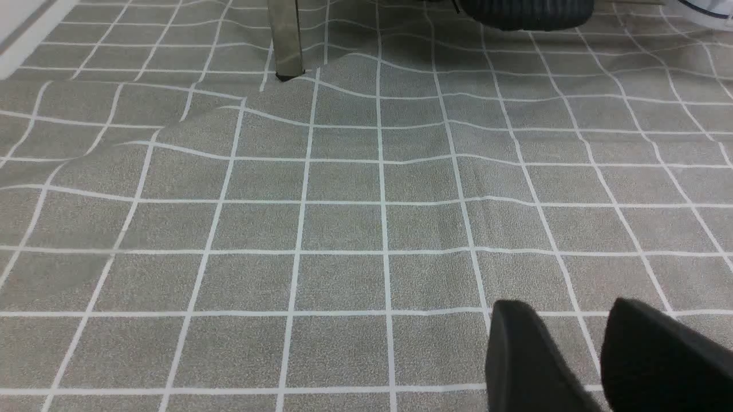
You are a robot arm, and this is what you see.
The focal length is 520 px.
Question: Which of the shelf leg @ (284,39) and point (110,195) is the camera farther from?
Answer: The shelf leg @ (284,39).

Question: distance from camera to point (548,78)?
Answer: Roughly 41.8 cm.

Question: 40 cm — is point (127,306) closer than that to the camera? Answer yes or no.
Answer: Yes.

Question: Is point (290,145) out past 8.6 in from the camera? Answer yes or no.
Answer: Yes.

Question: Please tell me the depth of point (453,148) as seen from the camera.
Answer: Roughly 34.8 cm.

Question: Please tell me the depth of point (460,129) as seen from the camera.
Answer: Roughly 36.4 cm.

